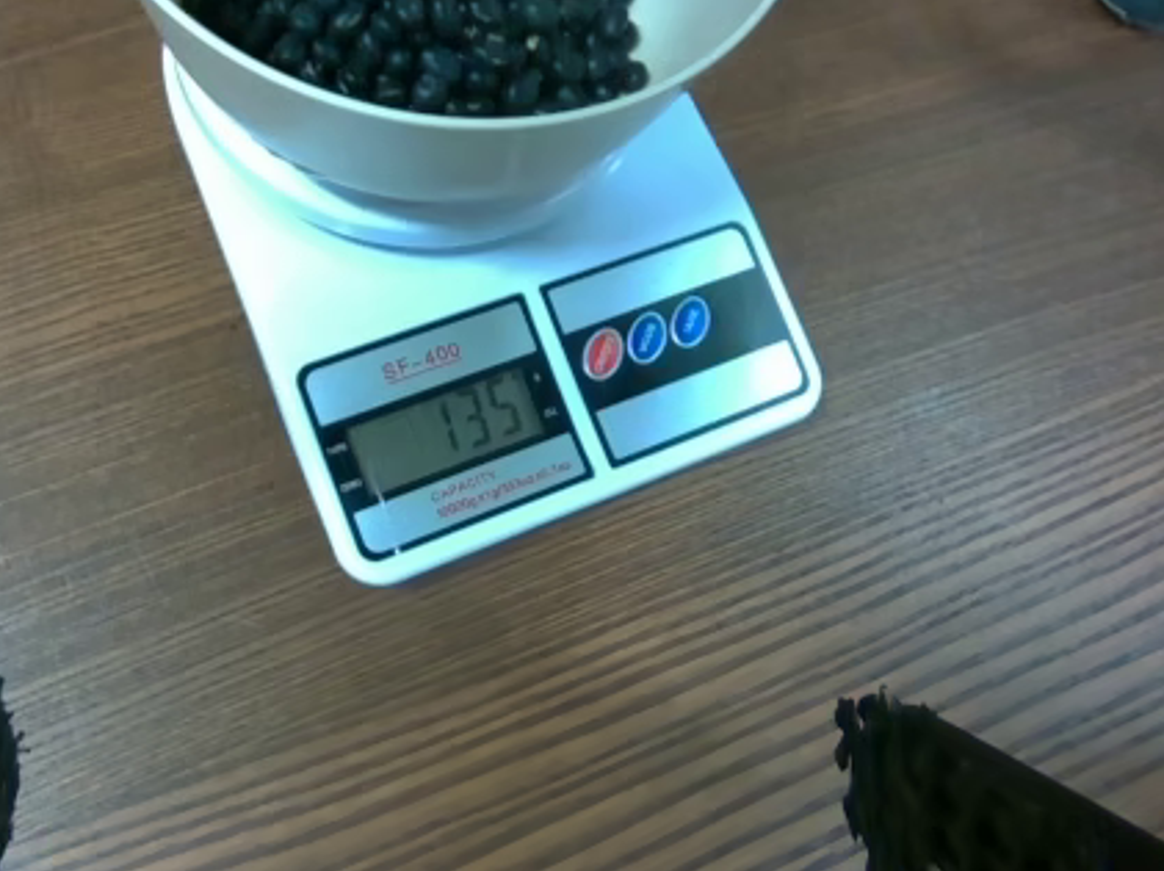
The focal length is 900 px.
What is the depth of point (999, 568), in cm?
27.3
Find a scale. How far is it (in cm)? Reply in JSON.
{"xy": [526, 352], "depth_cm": 25.2}
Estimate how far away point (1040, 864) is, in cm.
7.0
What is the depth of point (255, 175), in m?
0.24
